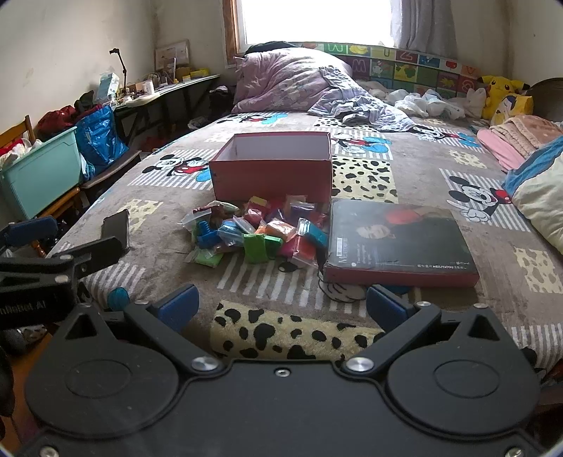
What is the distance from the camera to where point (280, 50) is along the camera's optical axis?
137.1 centimetres

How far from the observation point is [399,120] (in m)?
1.086

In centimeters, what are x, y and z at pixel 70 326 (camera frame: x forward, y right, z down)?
(5.9, -6.8, 3.2)

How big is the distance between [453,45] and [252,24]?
1.527 meters

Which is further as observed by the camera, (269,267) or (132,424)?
(269,267)

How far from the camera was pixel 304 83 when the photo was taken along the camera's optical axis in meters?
1.293

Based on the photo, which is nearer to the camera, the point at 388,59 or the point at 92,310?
the point at 92,310

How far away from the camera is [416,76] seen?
1.466 m

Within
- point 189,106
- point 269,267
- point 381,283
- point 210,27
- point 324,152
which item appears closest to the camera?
point 381,283

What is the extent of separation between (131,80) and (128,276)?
2017 millimetres

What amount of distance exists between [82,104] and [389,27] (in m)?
2.050

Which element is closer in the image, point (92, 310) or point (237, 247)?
point (92, 310)

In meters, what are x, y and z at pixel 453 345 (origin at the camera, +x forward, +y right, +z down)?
(0.056, 0.047, 0.033)

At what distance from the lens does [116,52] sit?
1.253m

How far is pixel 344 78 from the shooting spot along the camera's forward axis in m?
1.312

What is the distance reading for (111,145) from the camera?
119.7cm

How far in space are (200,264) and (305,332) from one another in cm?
22.6

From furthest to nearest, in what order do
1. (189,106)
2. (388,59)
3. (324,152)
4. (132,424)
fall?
1. (189,106)
2. (388,59)
3. (324,152)
4. (132,424)

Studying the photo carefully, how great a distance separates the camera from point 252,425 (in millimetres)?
39

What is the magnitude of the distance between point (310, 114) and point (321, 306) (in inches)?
44.31

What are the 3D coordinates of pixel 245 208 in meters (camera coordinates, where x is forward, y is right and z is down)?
(0.581, -0.084, -0.041)

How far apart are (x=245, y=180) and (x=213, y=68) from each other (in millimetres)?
1813

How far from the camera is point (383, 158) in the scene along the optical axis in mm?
785
